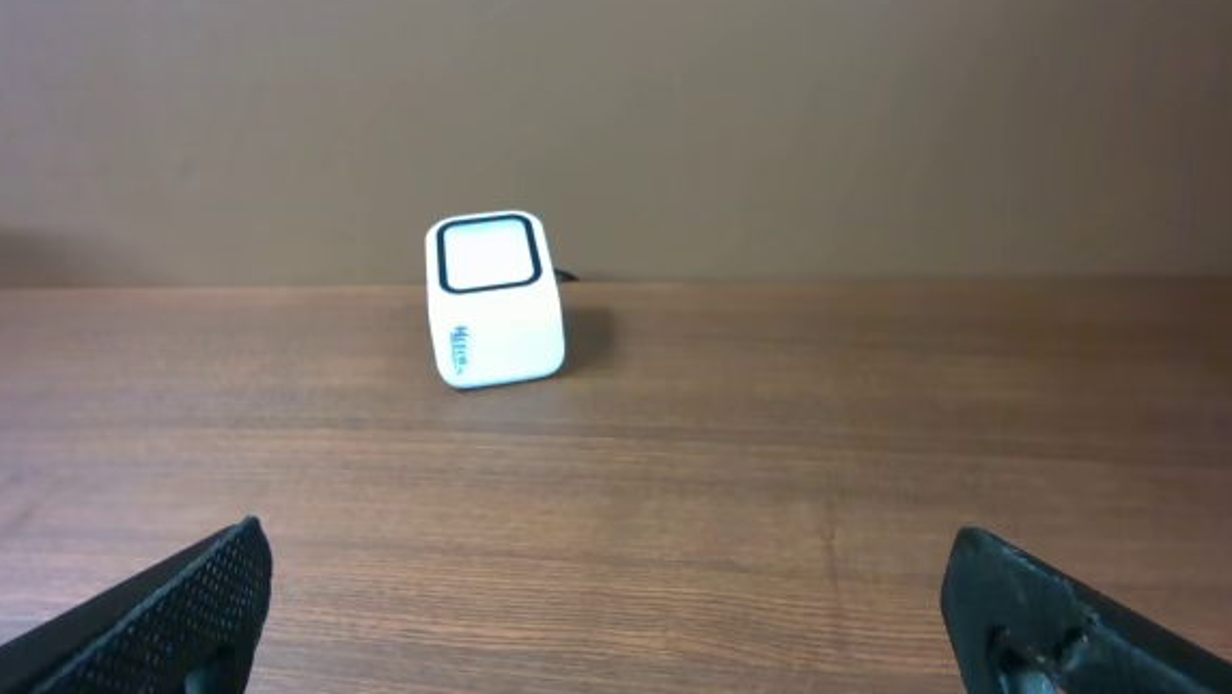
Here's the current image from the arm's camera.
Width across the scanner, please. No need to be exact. 9 centimeters, roughly.
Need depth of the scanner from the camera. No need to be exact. Roughly 47 centimeters.
